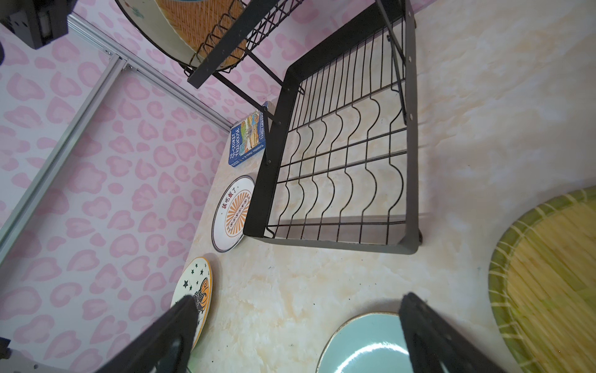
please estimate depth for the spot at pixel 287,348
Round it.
0.32 m
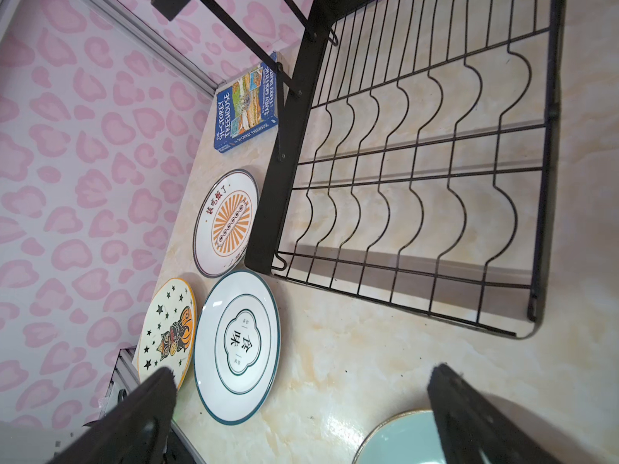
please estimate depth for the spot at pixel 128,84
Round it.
0.63 m
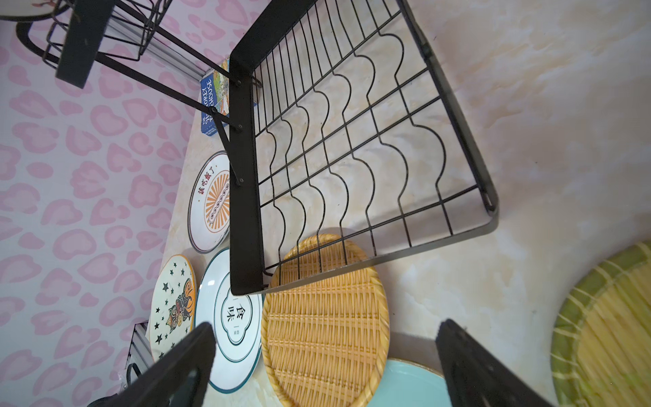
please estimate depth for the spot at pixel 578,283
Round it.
0.15 m
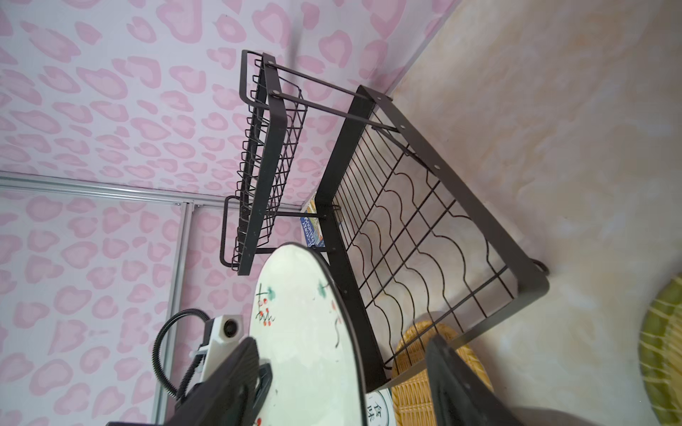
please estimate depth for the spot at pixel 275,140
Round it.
0.24 m
